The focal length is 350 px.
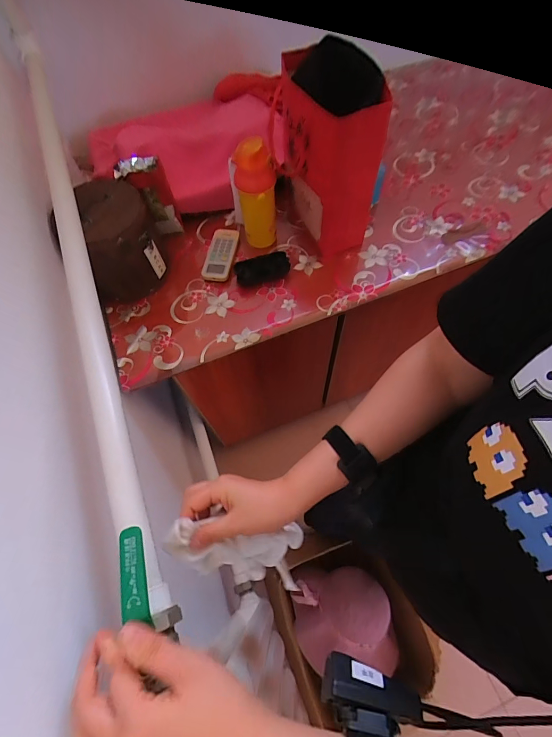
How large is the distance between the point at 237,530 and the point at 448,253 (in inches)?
26.41

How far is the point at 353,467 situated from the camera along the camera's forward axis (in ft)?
1.193

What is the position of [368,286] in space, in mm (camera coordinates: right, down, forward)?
(185, -164, 711)

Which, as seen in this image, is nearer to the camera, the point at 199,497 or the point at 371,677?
the point at 371,677

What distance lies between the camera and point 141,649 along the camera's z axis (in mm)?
237

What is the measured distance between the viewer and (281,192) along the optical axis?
2.465 feet

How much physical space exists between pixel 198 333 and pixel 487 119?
0.920 metres

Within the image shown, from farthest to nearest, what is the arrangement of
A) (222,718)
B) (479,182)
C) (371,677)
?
1. (479,182)
2. (371,677)
3. (222,718)

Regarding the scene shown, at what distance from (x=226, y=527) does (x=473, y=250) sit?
0.709 m

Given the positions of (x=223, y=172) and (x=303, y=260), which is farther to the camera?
(x=223, y=172)

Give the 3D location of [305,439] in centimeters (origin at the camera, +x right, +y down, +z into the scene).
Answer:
(11.7, 28.1, 140.2)

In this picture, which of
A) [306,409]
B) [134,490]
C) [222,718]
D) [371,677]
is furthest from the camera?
[306,409]

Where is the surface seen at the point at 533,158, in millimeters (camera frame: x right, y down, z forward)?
(597, -487, 821)

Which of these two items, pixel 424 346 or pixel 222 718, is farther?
pixel 424 346

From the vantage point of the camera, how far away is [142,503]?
14.12 inches

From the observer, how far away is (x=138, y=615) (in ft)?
0.898

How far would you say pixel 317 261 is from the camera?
738 mm

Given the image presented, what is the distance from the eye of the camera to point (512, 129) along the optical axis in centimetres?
88.2

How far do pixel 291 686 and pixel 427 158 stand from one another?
1.218 meters

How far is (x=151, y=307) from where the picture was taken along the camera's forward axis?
0.707 m

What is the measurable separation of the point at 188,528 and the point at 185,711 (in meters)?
0.145

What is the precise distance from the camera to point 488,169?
32.59 inches

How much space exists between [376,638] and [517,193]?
1111mm
